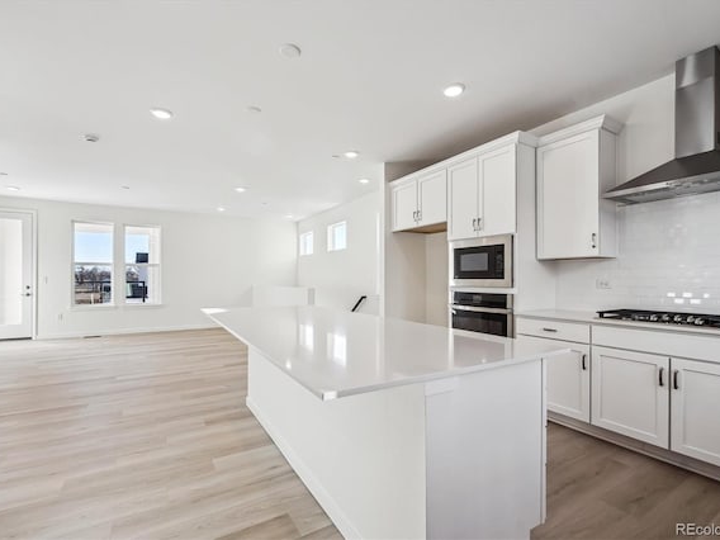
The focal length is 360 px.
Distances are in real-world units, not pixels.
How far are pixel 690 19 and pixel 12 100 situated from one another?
4.45 meters

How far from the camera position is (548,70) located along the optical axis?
2353 millimetres

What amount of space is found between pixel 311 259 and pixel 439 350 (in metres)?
6.76

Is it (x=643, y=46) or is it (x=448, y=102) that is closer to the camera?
(x=643, y=46)

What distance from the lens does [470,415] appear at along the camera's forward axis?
125 cm

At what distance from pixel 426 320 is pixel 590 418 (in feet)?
7.08

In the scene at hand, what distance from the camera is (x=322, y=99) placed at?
8.90ft

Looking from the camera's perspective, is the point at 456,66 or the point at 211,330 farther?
the point at 211,330

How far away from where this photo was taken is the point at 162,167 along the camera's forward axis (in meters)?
4.41

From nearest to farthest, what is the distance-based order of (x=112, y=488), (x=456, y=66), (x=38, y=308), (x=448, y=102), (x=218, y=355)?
(x=112, y=488)
(x=456, y=66)
(x=448, y=102)
(x=218, y=355)
(x=38, y=308)

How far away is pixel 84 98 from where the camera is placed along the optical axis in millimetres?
2620

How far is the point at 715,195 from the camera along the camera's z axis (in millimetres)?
2307

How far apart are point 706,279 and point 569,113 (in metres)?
1.60

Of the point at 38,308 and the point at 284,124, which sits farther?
the point at 38,308

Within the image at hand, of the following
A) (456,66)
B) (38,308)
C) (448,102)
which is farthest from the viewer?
(38,308)

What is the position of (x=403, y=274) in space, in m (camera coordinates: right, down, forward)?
(0.52, 0.05, 4.29)

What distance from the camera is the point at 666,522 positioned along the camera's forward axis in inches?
67.1

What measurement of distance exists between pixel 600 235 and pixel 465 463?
2.17 meters

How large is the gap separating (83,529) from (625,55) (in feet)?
12.8

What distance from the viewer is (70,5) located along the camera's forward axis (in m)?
1.71

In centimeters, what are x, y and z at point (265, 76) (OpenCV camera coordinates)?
(-64, -131, 239)

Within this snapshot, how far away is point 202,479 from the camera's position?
203 cm

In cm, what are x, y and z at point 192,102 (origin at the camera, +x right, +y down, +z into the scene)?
(-131, -131, 273)
